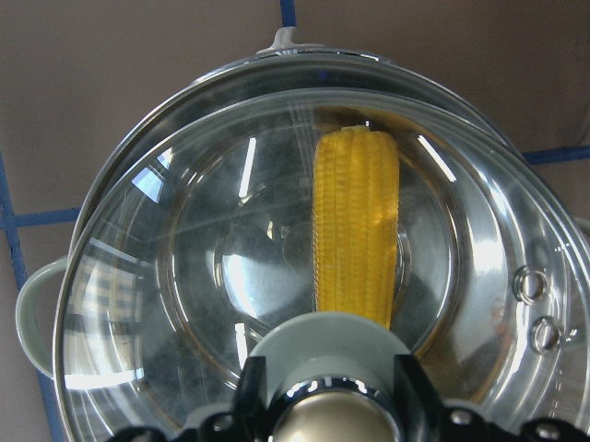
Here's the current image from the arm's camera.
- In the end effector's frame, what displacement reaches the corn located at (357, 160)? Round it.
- Right 2cm, up 8cm, forward 8cm
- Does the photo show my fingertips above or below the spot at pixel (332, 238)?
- Below
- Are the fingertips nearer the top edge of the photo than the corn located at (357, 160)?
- No
